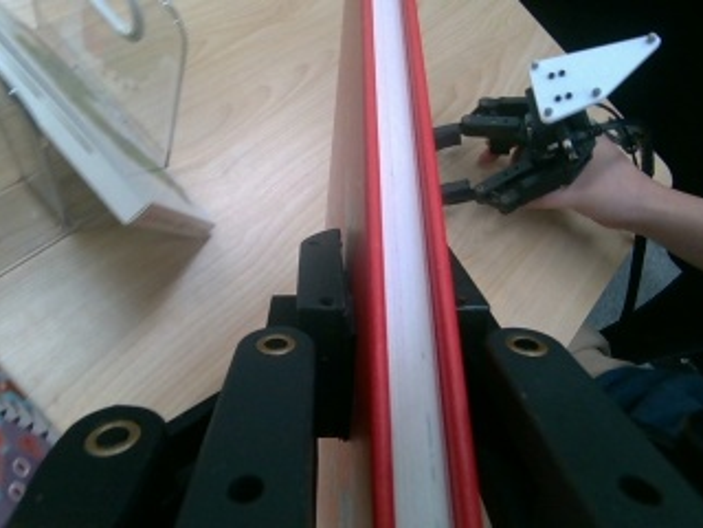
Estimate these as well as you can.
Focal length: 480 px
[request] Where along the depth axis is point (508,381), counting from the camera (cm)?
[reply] 6.7
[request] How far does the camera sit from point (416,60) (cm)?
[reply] 10.1
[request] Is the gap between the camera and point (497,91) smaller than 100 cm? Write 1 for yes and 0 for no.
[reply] 1
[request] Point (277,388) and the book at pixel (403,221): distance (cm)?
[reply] 3.6
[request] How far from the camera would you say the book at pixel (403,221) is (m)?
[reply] 0.083
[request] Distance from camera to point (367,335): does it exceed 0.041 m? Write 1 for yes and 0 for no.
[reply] 1
